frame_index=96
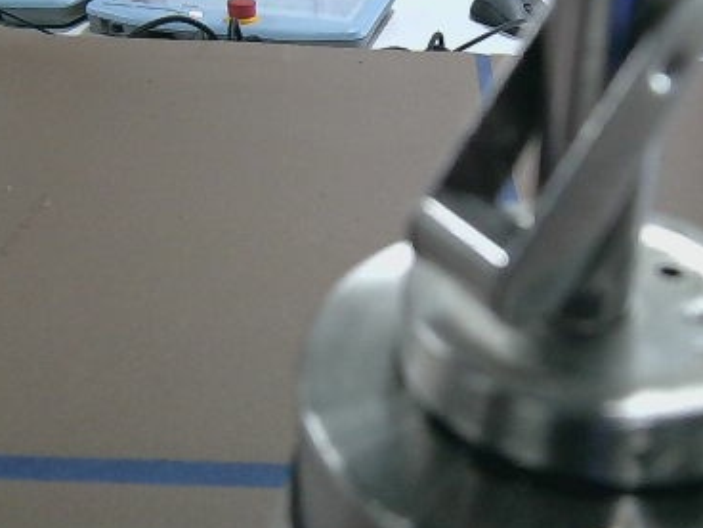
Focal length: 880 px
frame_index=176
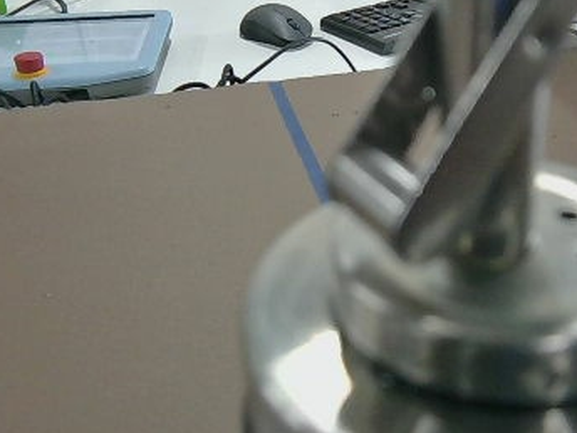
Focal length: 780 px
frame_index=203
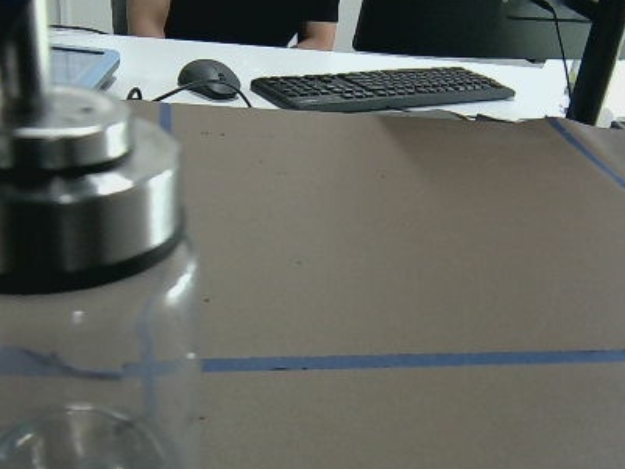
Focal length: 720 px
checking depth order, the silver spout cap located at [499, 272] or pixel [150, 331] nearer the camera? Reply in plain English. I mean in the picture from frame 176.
That would be the silver spout cap located at [499, 272].
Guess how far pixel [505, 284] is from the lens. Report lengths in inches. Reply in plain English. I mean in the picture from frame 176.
Pixel [505, 284] sits about 6.3 inches away.
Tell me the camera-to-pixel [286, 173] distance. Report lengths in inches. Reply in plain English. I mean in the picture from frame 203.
It's roughly 22.6 inches from the lens.
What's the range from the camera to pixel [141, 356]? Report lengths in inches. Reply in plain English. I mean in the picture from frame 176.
Pixel [141, 356] sits about 14.4 inches away.
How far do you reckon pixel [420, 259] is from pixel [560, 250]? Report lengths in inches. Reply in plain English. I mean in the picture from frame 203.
I get 4.4 inches.
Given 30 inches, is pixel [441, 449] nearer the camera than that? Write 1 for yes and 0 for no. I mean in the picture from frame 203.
1
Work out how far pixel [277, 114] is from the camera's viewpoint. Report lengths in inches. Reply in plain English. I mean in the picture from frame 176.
22.7 inches or so.
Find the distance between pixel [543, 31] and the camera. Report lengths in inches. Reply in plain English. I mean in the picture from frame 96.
Looks like 2.4 inches.
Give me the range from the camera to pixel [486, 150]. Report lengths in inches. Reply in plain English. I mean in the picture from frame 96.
About 2.6 inches from the camera.
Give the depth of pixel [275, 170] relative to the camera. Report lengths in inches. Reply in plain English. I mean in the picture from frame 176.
It's roughly 20.0 inches from the lens.
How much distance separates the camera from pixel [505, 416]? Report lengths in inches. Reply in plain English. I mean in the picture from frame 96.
About 2.6 inches from the camera.
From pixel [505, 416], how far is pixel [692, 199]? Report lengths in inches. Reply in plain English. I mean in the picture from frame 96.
About 16.4 inches apart.
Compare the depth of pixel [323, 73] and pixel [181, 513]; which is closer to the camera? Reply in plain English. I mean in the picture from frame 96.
Closer: pixel [181, 513]
